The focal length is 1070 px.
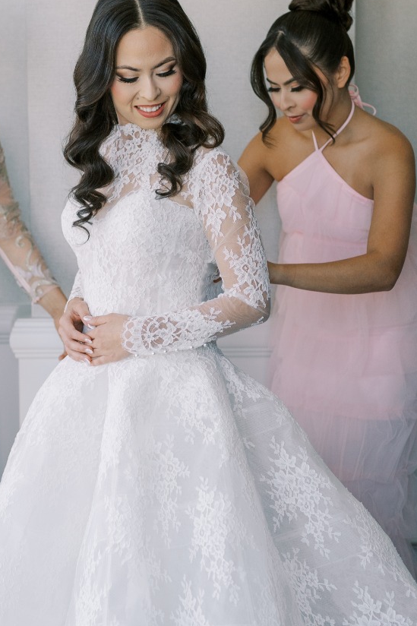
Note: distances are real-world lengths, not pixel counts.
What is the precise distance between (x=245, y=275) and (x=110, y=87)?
1.54 ft

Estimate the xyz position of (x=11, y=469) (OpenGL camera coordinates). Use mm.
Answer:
(-381, -303, -2057)

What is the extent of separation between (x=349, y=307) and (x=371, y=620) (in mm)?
1021

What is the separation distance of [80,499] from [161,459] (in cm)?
19

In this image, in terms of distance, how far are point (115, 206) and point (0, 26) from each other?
4.24 ft

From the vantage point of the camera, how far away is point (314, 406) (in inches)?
112

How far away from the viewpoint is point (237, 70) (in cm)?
303

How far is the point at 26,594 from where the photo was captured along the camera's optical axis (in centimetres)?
198

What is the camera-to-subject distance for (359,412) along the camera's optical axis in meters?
2.82

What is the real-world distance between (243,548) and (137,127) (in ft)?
2.83

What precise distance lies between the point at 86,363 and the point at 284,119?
1.09 m

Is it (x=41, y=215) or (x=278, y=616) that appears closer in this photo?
(x=278, y=616)

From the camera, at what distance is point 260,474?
2091 mm

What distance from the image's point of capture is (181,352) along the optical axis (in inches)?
82.1

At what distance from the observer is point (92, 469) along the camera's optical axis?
80.3 inches

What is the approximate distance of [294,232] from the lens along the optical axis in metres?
2.84

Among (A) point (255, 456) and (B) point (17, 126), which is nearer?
(A) point (255, 456)

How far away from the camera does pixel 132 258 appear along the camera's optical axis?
208cm

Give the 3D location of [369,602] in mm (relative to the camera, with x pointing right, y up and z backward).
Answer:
(303, -548, -2061)

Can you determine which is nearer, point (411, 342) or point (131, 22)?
point (131, 22)

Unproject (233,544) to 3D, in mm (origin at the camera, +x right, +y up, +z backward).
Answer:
(42, -399, -1866)
